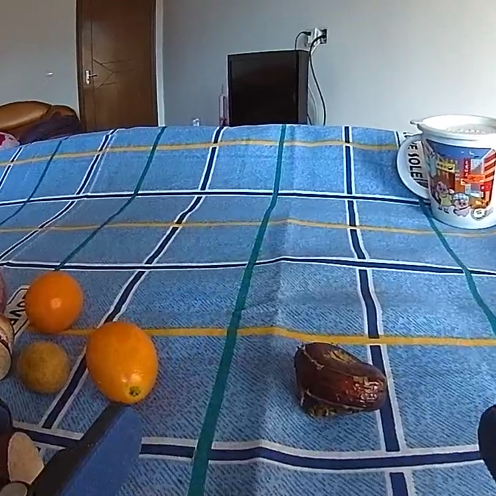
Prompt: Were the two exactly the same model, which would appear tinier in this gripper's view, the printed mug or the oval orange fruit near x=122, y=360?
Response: the printed mug

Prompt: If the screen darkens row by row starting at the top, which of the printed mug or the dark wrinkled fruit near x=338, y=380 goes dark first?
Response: the printed mug

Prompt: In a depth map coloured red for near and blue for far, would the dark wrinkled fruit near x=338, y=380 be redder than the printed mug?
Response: yes

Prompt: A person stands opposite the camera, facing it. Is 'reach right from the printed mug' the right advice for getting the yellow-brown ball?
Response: yes

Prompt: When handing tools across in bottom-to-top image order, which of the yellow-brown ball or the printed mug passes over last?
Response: the printed mug

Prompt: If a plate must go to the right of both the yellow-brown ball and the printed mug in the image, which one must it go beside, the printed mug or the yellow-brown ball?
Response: the printed mug

